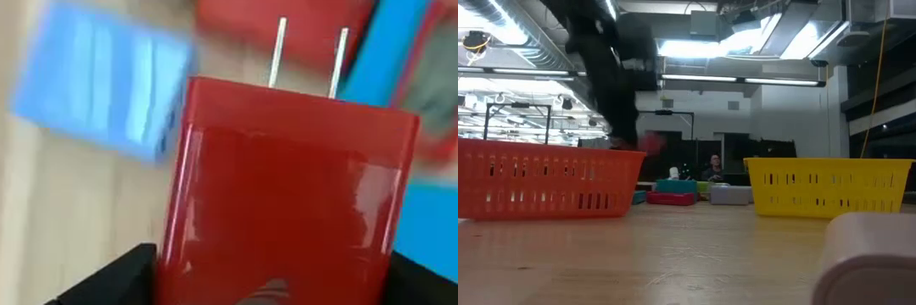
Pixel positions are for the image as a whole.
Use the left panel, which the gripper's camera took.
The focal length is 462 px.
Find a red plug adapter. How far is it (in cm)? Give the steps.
Pixel: (280, 227)
Endpoints: (170, 206), (390, 253)
Span in the image = √((390 − 170)² + (253 − 206)²) = 225 px
Actual span ≈ 4.4 cm
Distance from the camera = focal length × actual span ÷ span in the image = 462 × 4.4 ÷ 225 = 9.0 cm
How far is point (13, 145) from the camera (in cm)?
19.9
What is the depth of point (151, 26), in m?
0.202
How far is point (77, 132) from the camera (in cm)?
17.2
